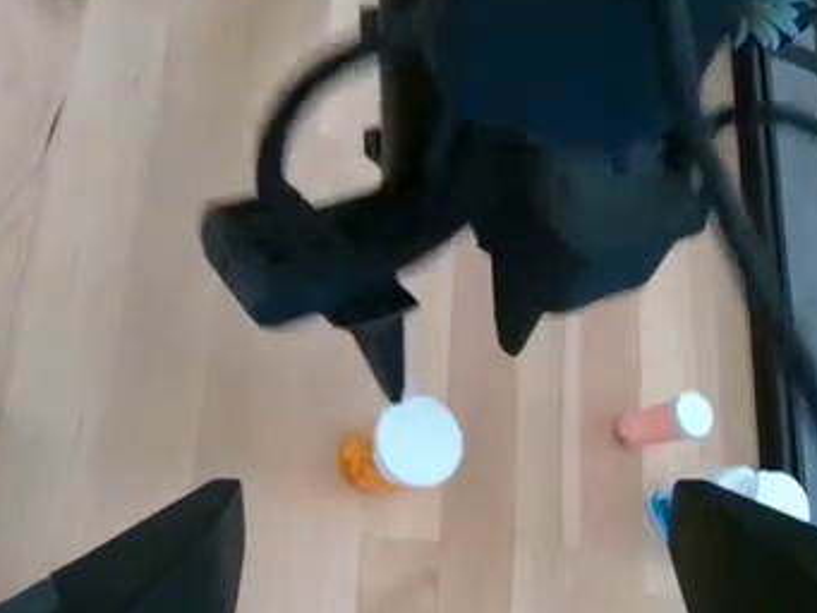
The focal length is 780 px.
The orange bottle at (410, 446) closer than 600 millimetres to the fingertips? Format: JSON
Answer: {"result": true}
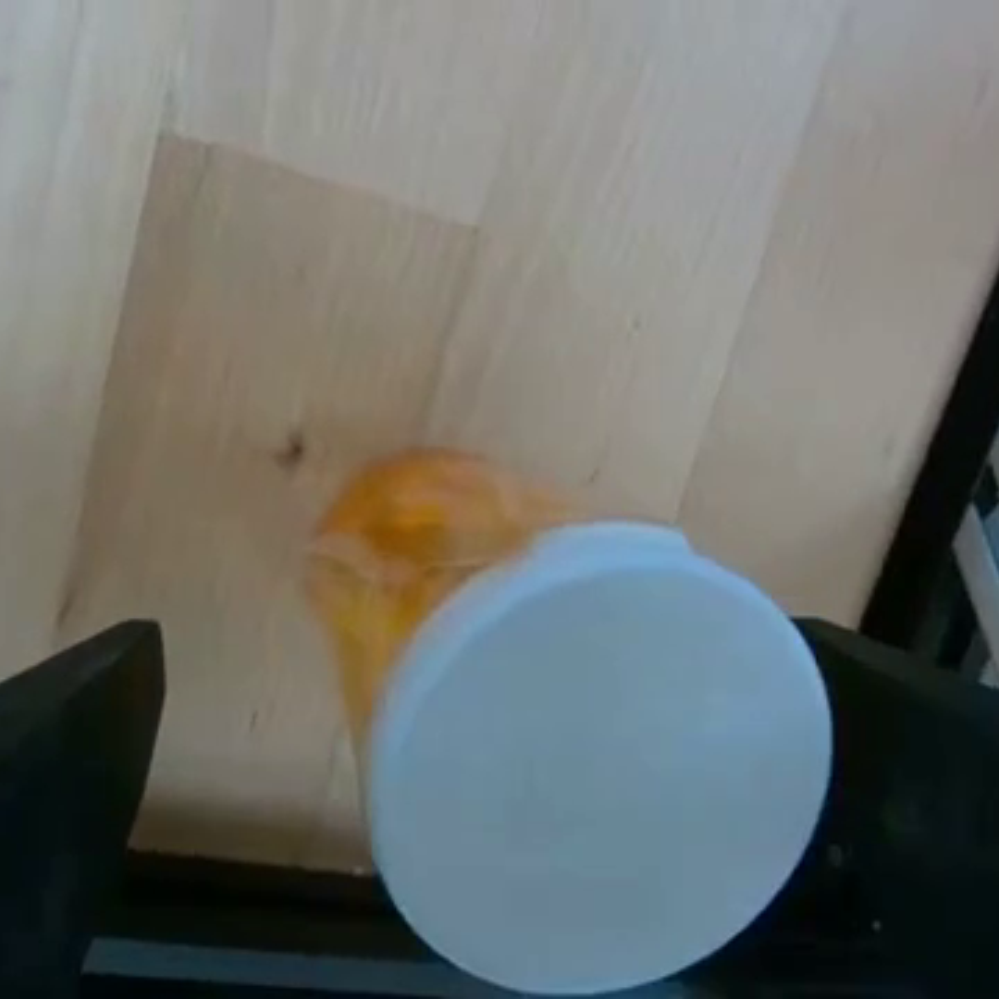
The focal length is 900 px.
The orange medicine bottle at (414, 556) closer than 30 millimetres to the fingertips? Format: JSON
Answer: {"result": true}
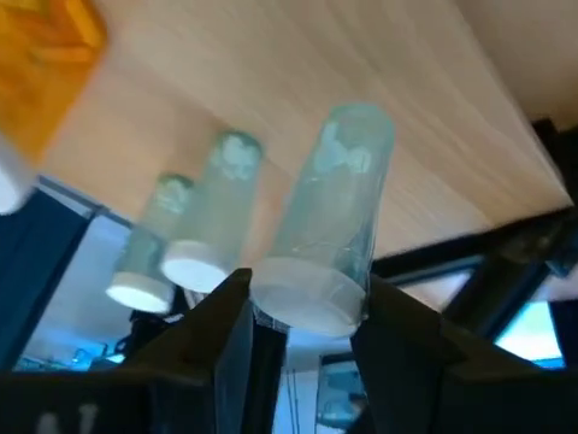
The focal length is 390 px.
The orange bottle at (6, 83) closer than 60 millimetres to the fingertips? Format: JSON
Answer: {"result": false}
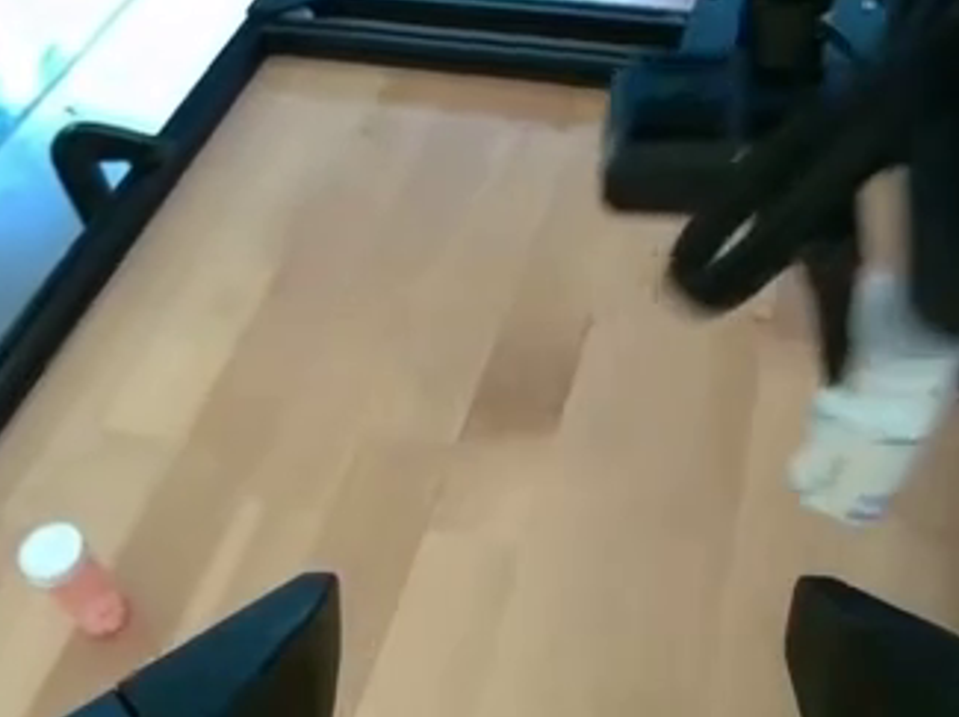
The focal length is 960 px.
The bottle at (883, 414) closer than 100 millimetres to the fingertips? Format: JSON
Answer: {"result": false}
